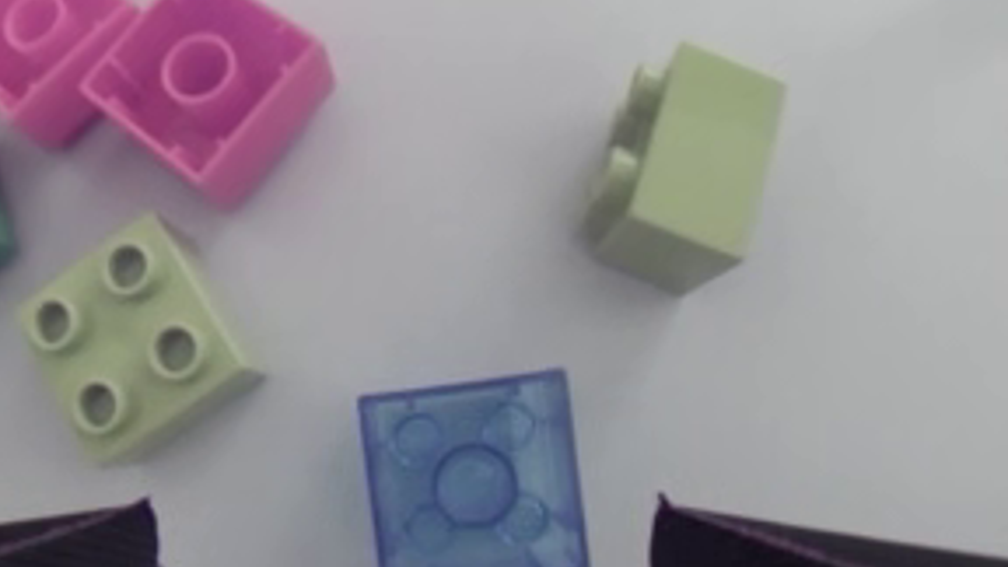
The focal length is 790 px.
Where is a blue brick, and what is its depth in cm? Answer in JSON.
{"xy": [470, 446], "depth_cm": 11.7}
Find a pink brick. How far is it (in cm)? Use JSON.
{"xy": [50, 12], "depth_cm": 13.4}
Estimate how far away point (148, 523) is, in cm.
10.3
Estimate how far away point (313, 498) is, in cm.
13.8
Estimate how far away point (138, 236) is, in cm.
12.6
